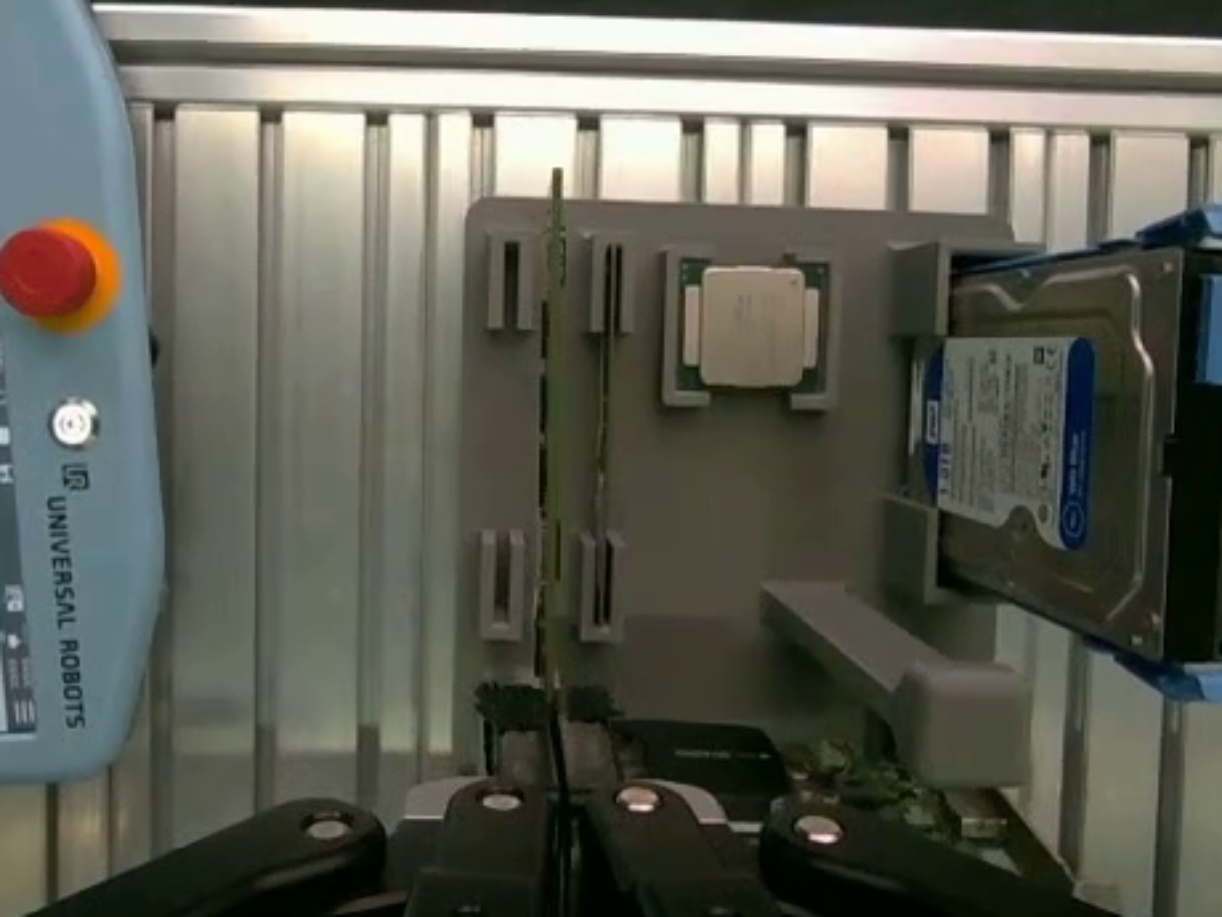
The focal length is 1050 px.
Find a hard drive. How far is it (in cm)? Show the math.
Location: (1079, 439)
Opposite edges: (1068, 625), (1103, 252)
Size in the image = sqrt((1103 - 1068)^2 + (625 - 252)^2) = 375 px
Actual size: about 10.3 cm
Distance = focal length * actual size / size in the image = 1050 * 10.3 / 375 = 28.8 cm
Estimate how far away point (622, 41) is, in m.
0.394
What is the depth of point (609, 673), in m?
0.396
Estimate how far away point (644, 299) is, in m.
0.390
